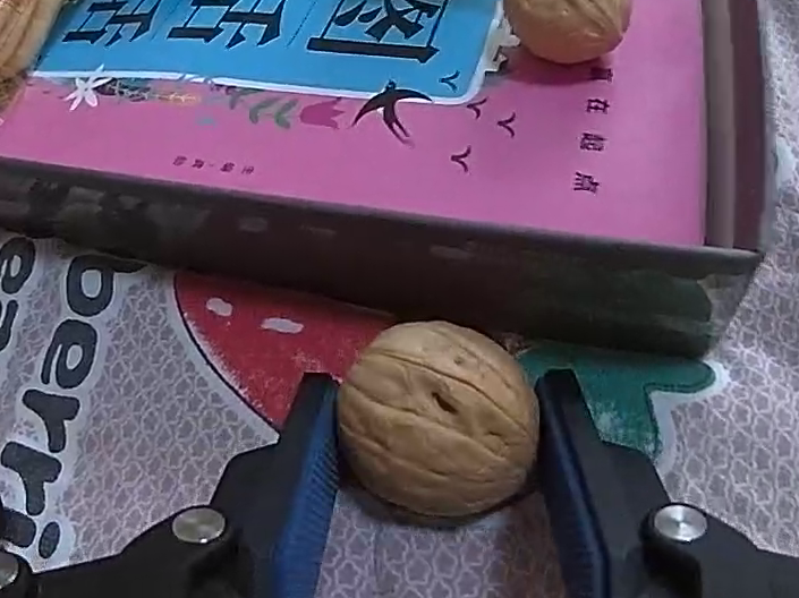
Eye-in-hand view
The span of the small walnut seen at [433, 410] from edge to edge is 3.2 centimeters.
The depth of the small walnut seen at [433, 410] is 10.5 centimeters.
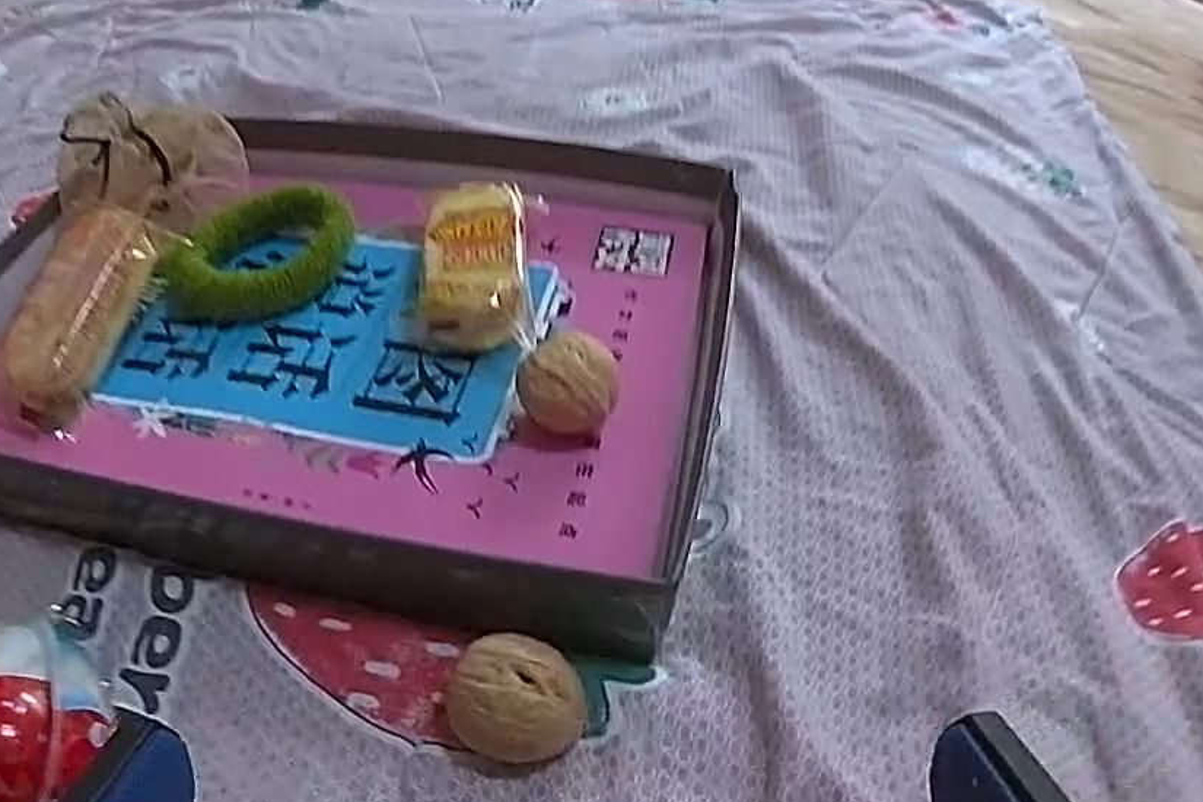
The span of the yellow rice-cake packet from edge to edge is 3.8 centimeters.
The depth of the yellow rice-cake packet is 33.1 centimeters.
